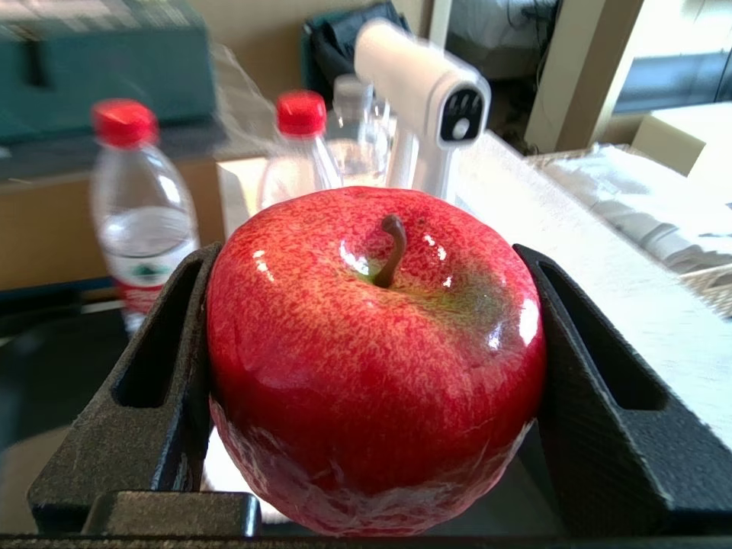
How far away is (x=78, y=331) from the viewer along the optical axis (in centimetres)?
46.6

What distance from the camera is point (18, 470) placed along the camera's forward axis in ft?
1.178

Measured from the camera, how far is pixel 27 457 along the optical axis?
1.205 ft

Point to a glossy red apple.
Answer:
(371, 367)

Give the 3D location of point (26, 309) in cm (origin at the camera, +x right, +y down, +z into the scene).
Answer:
(-34.7, 3.6, 47.8)

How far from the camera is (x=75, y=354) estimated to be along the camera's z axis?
44.6 cm

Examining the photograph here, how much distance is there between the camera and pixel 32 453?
0.371m

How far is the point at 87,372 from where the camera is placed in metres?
0.433

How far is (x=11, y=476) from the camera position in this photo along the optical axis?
1.162 ft

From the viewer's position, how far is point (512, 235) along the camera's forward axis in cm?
65.1
